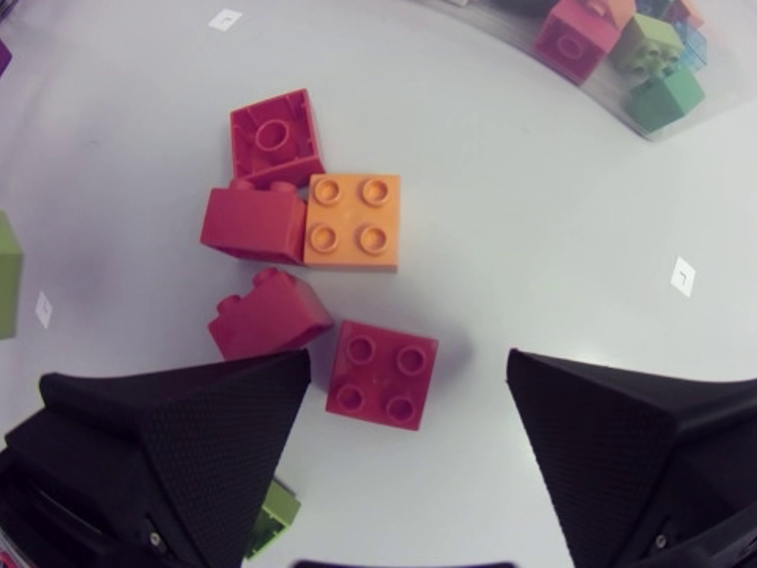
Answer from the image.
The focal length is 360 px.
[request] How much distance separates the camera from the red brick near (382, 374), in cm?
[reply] Somewhere near 10.9 centimeters.
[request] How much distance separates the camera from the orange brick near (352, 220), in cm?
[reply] Somewhere near 11.6 centimeters.
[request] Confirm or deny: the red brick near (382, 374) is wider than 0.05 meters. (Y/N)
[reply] N
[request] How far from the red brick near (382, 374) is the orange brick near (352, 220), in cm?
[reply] Somewhere around 5.1 centimeters.
